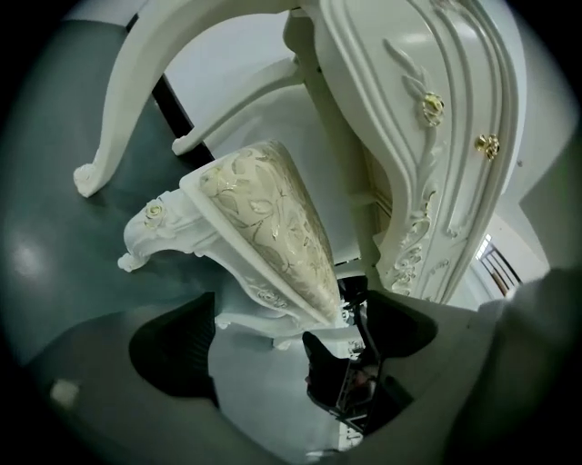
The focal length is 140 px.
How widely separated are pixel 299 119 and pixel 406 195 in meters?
0.430

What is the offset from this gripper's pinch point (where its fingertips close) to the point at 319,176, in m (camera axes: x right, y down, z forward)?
(0.095, -0.259, 0.388)

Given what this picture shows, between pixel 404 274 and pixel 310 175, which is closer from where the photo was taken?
pixel 404 274

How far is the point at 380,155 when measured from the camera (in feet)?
0.363

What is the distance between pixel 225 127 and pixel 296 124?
0.265m

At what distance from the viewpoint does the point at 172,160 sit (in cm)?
38.0

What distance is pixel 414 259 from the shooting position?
0.179 metres

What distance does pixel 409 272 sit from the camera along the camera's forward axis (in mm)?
199

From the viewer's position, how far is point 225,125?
40.2cm

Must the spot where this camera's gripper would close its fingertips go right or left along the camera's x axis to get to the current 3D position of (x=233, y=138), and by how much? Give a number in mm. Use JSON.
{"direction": "left", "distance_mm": 231}

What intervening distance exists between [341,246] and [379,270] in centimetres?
47.9

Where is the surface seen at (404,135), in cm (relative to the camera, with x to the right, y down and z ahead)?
(8.8, -7.5, 7.7)

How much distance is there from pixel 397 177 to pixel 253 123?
495 mm

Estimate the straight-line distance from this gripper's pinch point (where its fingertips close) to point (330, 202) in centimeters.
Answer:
50.3

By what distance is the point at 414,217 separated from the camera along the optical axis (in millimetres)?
134

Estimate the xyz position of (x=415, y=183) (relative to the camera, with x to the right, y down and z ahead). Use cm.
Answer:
(12.2, -4.7, 10.6)

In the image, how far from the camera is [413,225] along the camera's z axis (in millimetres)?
141

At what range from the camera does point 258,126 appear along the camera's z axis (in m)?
0.407

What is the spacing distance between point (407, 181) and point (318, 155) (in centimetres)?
40.6

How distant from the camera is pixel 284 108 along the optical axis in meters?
0.363

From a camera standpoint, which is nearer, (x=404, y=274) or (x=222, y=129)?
(x=404, y=274)

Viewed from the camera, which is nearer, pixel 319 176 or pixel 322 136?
pixel 322 136

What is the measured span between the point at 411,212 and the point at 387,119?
0.370 ft

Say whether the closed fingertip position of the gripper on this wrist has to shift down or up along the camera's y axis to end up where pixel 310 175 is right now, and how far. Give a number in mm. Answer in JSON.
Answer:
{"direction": "up", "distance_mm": 263}

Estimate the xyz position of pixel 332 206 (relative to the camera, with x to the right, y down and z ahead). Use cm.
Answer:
(17.0, -10.2, 56.9)
